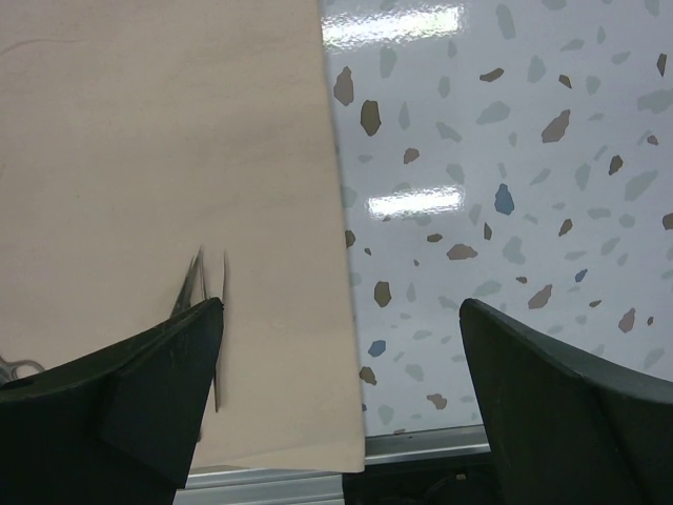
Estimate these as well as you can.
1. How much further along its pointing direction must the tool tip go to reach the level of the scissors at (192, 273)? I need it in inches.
Only counting the approach direction, the scissors at (192, 273) is forward of the fingertip plane by 3.5 inches.
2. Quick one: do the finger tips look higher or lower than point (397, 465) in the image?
In the image, the finger tips appear higher than point (397, 465).
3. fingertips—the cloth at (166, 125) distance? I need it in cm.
The cloth at (166, 125) lies roughly 16.9 centimeters from the fingertips.
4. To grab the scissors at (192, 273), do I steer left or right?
To line up with the scissors at (192, 273), the gripper must shift left.
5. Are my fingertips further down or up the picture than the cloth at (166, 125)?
The fingertips are further down in the picture.
